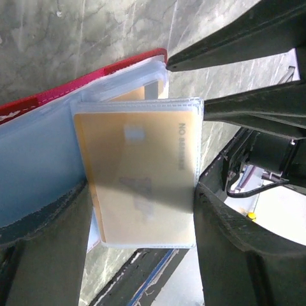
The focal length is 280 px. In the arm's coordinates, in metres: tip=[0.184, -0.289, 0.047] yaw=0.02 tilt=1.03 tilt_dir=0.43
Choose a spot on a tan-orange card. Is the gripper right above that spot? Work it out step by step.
Tan-orange card: at (141, 173)
Where the gripper would land: (145, 186)
Gap right in the image ≈ -0.010 m
Gap up in the image ≈ 0.016 m
Image right, in the arm's axes = (cos(yaw), sin(yaw)) = (cos(0.02), sin(0.02)) = (1.000, 0.020)
Image up, in the arm's axes = (-sin(yaw), cos(yaw)) = (-0.020, 1.000)
Move = gap right * image right + gap up * image up = -0.010 * (1.000, 0.020) + 0.016 * (-0.020, 1.000) = (-0.010, 0.016) m
New position = tip + move = (0.184, -0.289) + (-0.010, 0.016) = (0.174, -0.273) m
Length of the move = sqrt((-0.010)^2 + 0.016^2) = 0.019 m
Lined up (within 0.02 m)? 0.019 < 0.02, so yes
